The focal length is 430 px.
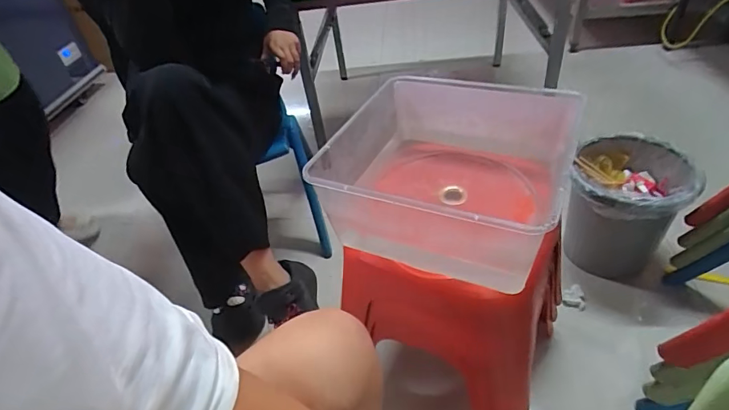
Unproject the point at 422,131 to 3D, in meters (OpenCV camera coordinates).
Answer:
(0.099, -0.125, 0.730)

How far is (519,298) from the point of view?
51.6cm

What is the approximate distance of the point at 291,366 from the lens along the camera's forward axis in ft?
1.258

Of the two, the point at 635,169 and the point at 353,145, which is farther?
the point at 635,169

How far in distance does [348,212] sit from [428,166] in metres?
0.195

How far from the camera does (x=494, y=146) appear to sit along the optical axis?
2.285 feet

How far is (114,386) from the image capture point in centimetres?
24.3

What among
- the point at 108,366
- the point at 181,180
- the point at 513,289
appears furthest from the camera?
the point at 181,180

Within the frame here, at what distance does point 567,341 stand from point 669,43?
5.287 feet

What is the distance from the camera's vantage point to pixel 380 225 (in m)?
0.538

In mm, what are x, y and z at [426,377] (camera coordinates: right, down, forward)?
(129, 359, 896)

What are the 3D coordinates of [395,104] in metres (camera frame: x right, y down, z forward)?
(0.051, -0.166, 0.711)

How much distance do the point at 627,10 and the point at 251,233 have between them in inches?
74.59

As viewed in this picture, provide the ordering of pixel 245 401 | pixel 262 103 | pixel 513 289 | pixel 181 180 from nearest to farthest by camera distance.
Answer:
pixel 245 401 < pixel 513 289 < pixel 181 180 < pixel 262 103

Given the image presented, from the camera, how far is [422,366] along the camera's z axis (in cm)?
91.4

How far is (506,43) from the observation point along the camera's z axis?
2.012 m

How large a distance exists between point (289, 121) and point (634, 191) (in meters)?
0.813

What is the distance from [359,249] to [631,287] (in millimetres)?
809

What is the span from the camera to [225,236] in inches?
35.24

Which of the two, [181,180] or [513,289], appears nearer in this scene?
[513,289]

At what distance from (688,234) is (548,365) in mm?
409

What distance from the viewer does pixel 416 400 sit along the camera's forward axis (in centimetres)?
87.1

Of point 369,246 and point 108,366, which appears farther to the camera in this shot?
point 369,246
